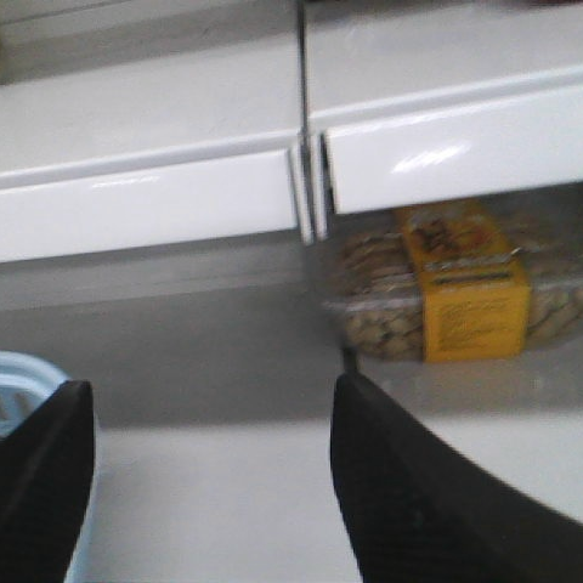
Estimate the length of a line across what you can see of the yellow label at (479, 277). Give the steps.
True span ≈ 7.4 cm
Edges: (421, 289), (522, 269)
Apparent span = sqrt((522 - 421)^2 + (289 - 269)^2) = 103 px
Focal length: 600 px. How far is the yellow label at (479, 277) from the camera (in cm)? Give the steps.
Distance from the camera = focal length * true span / apparent span = 600 * 7.4 / 103 = 43.1 cm
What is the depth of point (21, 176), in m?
0.234
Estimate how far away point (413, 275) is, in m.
0.474
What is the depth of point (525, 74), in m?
0.186
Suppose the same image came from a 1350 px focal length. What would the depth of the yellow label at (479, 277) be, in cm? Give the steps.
Distance from the camera = focal length * true span / apparent span = 1350 * 7.4 / 103 = 97.0 cm
